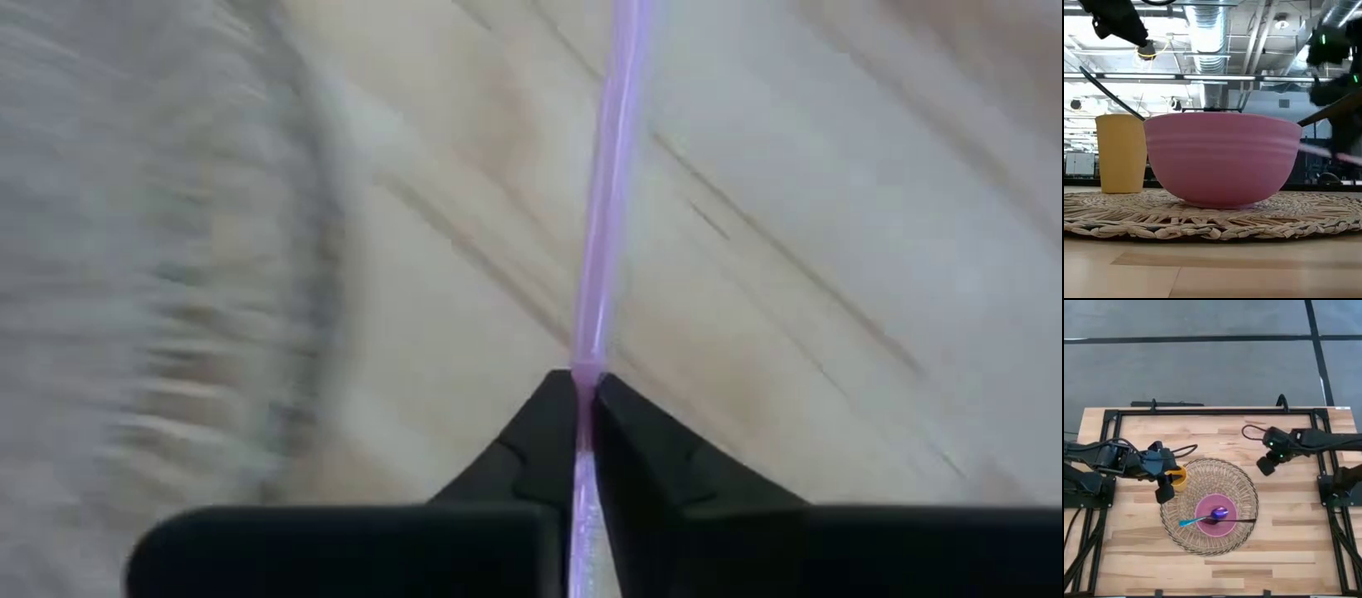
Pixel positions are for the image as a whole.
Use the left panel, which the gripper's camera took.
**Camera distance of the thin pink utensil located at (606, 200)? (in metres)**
0.176 m, roughly.

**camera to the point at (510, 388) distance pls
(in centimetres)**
It's 17.7 cm away.

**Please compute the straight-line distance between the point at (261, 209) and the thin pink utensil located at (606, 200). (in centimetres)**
Straight line: 11.7 cm.

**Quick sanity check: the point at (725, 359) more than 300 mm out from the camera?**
No.

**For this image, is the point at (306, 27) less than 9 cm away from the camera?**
No.

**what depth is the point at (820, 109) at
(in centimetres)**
17.0 cm, roughly.

